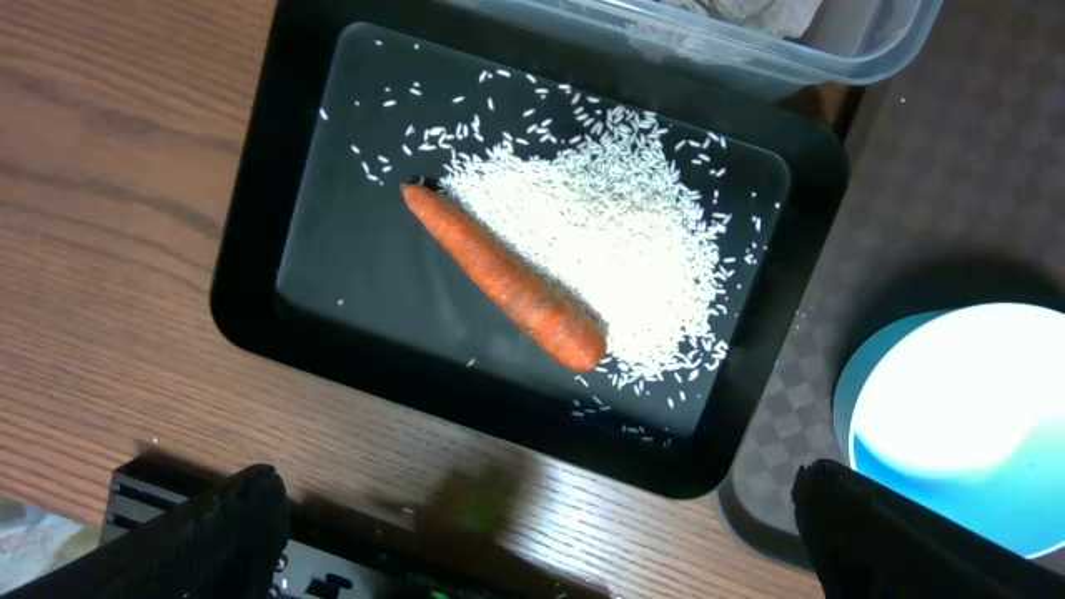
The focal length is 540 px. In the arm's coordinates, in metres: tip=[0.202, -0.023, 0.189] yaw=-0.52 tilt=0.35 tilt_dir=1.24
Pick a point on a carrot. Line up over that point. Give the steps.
Carrot: at (544, 313)
Going straight down, the gripper lands at: (558, 328)
Gap right in the image ≈ -0.007 m
Gap up in the image ≈ 0.006 m
Image right, in the arm's axes = (cos(yaw), sin(yaw)) = (cos(-0.52), sin(-0.52)) = (0.868, -0.497)
Image up, in the arm's axes = (-sin(yaw), cos(yaw)) = (0.497, 0.868)
Move = gap right * image right + gap up * image up = -0.007 * (0.868, -0.497) + 0.006 * (0.497, 0.868) = (-0.003, 0.009) m
New position = tip + move = (0.202, -0.023) + (-0.003, 0.009) = (0.199, -0.014) m
Distance to move = sqrt((-0.003)^2 + 0.009^2) = 0.009 m
Lined up before the move (within 0.02 m)? 0.009 < 0.02, so yes
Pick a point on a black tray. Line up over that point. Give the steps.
Black tray: at (323, 243)
Going straight down, the gripper lands at: (558, 328)
Gap right in the image ≈ -0.131 m
Gap up in the image ≈ 0.039 m
Image right, in the arm's axes = (cos(yaw), sin(yaw)) = (cos(-0.52), sin(-0.52)) = (0.868, -0.497)
Image up, in the arm's axes = (-sin(yaw), cos(yaw)) = (0.497, 0.868)
Move = gap right * image right + gap up * image up = -0.131 * (0.868, -0.497) + 0.039 * (0.497, 0.868) = (-0.094, 0.099) m
New position = tip + move = (0.202, -0.023) + (-0.094, 0.099) = (0.108, 0.076) m
Distance to move = sqrt((-0.094)^2 + 0.099^2) = 0.137 m
Lined up before the move (within 0.02 m)? 0.137 >= 0.02, so no
